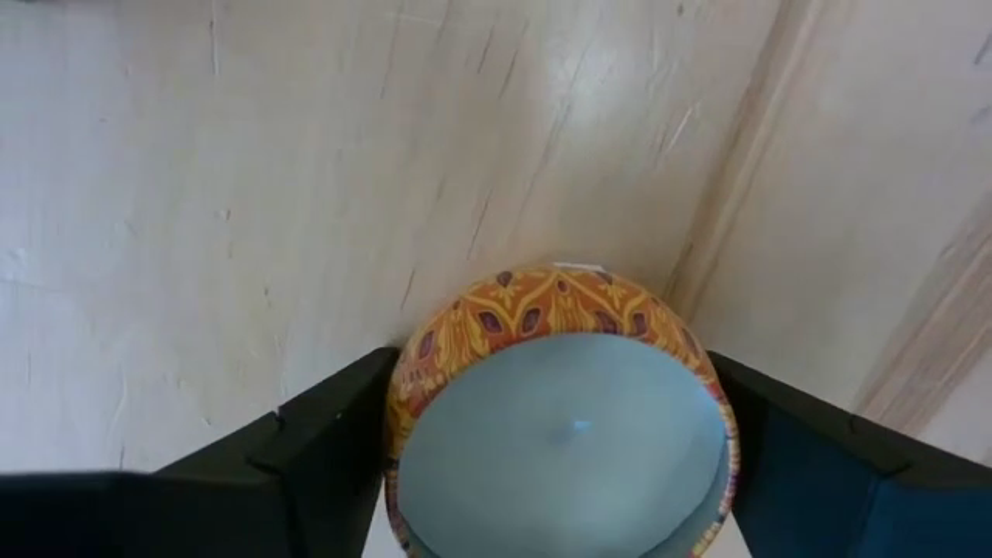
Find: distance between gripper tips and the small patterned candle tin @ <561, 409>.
29 mm.
